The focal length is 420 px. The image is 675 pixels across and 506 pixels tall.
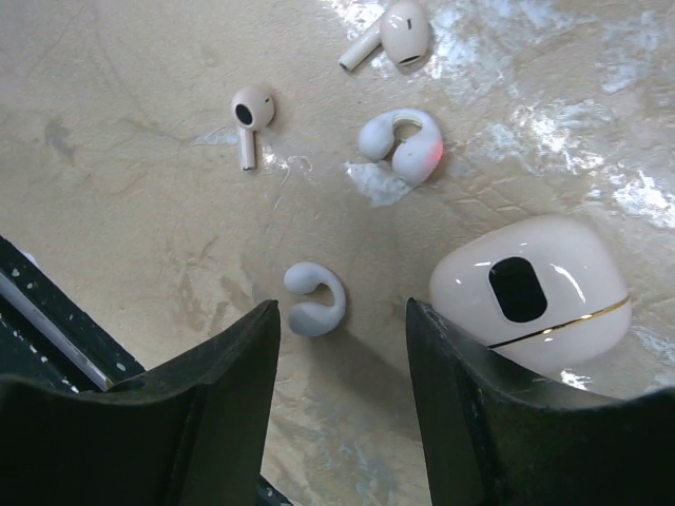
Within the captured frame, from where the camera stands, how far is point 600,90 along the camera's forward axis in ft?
0.398

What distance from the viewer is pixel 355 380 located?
0.541 ft

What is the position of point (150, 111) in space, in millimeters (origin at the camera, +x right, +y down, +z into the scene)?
(-84, -64, 177)

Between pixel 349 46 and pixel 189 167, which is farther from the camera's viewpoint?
pixel 189 167

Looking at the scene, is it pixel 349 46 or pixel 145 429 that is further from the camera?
pixel 349 46

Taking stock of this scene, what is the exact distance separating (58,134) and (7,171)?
0.142ft

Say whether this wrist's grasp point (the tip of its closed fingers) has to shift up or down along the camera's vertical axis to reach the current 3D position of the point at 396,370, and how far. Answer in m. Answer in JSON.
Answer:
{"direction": "down", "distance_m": 0.025}

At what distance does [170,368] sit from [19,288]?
0.677 feet

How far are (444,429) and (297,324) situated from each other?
0.088 meters

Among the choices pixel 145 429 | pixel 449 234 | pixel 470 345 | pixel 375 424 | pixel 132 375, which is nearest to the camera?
pixel 145 429

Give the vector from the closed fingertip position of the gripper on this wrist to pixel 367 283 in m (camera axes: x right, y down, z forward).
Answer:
(0.010, -0.009, 0.007)

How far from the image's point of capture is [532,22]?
124 mm

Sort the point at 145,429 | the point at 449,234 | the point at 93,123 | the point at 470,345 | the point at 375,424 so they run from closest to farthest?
the point at 145,429, the point at 470,345, the point at 449,234, the point at 375,424, the point at 93,123

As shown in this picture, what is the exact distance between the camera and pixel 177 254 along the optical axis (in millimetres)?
185

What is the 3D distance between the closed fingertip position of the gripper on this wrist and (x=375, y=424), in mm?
52

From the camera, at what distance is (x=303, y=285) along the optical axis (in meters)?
0.163

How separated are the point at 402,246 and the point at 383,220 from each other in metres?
0.011

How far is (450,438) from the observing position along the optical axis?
0.085 m

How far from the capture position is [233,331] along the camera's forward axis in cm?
11.0

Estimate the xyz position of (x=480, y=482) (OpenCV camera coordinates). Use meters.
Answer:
(0.023, 0.038, 0.070)

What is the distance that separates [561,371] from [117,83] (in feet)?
0.695

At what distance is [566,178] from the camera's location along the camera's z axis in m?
0.128

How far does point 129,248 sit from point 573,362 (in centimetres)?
18.7

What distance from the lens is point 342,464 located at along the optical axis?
174mm

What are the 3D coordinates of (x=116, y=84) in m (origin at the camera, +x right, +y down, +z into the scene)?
(-0.101, -0.077, 0.181)

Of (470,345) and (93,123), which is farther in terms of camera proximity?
(93,123)

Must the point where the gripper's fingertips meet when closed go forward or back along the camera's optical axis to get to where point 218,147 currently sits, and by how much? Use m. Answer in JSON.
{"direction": "forward", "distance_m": 0.019}
